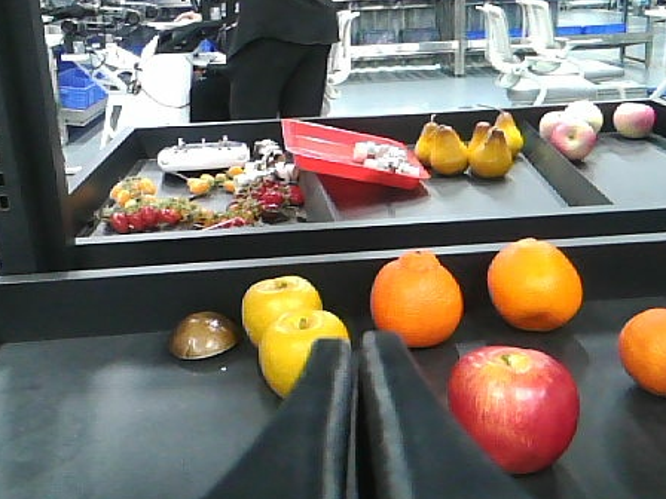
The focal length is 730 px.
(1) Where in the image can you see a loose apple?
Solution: (512, 407)
